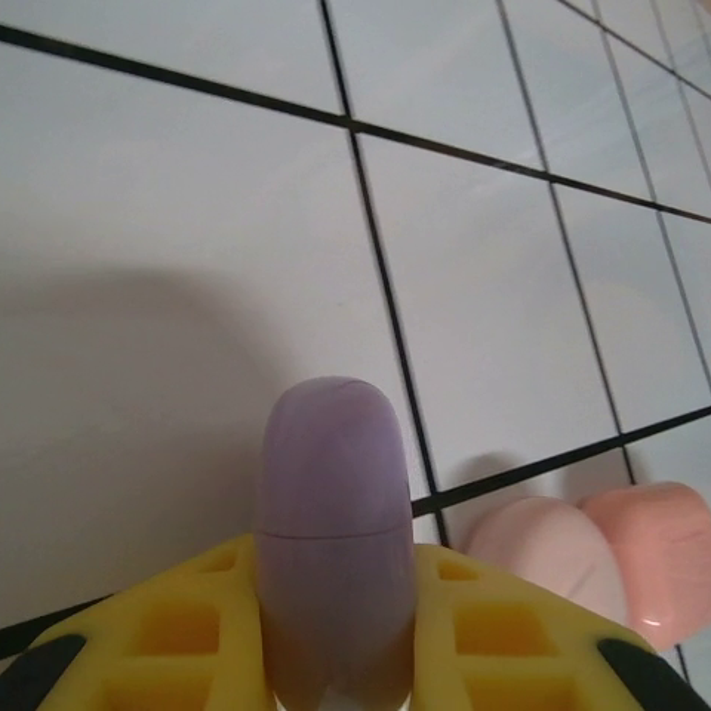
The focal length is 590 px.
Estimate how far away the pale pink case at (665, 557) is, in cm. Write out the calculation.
Real span ≈ 4.4 cm
Opposite edges: (636, 486), (696, 631)
Span in the image = √((696 − 636)² + (631 − 486)²) = 157 px
Distance = focal length × real span ÷ span in the image = 590 × 4.4 ÷ 157 = 16.5 cm
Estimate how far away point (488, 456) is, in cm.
15.7
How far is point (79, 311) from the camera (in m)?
0.099
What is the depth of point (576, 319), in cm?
20.6
